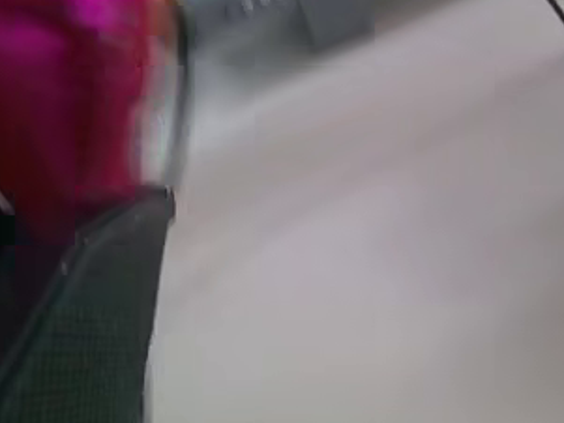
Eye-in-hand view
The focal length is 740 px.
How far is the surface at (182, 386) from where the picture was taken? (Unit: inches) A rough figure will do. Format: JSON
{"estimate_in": 13}
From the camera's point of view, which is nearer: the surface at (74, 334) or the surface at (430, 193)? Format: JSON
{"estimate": "surface at (74, 334)"}
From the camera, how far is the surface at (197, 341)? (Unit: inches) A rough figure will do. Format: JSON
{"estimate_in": 14}
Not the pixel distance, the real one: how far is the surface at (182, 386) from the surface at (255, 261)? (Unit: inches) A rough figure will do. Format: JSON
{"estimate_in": 3}
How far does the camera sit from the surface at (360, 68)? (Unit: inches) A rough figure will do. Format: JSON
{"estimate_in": 19}
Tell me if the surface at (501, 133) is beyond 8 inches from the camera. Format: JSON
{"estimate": true}
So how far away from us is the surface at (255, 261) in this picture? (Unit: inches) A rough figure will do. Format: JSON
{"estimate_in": 15}
